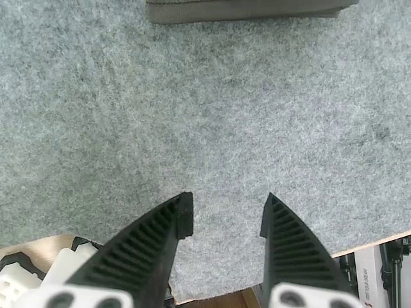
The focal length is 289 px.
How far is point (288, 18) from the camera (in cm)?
20.9
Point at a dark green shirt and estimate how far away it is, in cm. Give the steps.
Position in the image: (243, 10)
Endpoints: (147, 12), (339, 12)
Span in pixels = 339 - 147 = 192 px
Actual span: about 12.9 cm
Distance = focal length * actual span / span in pixels = 289 * 12.9 / 192 = 19.4 cm
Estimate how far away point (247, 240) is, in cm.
24.6
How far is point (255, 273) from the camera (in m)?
0.255
